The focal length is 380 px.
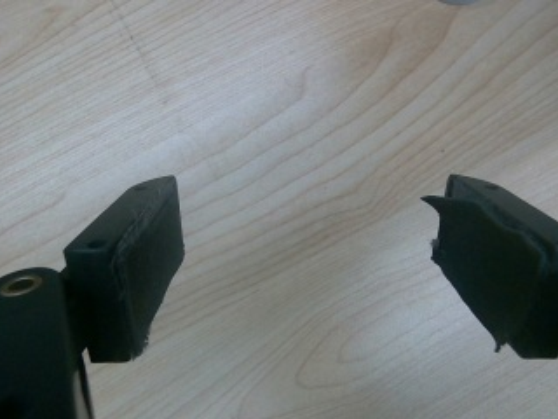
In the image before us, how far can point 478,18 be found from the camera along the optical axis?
192mm

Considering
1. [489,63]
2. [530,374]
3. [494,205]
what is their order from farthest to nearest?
[489,63]
[530,374]
[494,205]

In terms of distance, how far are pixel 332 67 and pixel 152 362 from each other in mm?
165

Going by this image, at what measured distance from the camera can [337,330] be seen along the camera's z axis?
17.0 cm

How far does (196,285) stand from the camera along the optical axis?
17.5 centimetres

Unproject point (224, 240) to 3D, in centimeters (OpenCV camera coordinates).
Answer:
(-2.6, 1.4, 17.8)

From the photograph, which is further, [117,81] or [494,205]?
[117,81]

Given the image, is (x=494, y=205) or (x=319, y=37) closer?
(x=494, y=205)

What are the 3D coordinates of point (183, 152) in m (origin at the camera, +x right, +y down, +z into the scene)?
(-0.046, -0.028, 0.185)

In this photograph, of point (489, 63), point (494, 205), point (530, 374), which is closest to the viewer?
point (494, 205)

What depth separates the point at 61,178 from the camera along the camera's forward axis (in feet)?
0.605

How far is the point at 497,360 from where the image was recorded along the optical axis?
6.52 inches

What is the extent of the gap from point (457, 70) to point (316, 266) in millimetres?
121

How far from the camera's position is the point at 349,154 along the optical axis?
18.3 cm

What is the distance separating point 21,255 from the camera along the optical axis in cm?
17.9

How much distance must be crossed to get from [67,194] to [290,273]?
114mm

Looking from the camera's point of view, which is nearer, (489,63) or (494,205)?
(494,205)

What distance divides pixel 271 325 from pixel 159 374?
54 mm

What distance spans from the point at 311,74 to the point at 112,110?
0.332 ft

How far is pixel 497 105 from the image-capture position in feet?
0.606

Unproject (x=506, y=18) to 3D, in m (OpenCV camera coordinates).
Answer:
(0.118, -0.099, 0.192)

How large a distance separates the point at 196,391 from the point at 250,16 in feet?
0.605

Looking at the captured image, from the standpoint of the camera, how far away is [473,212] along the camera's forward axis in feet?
0.299
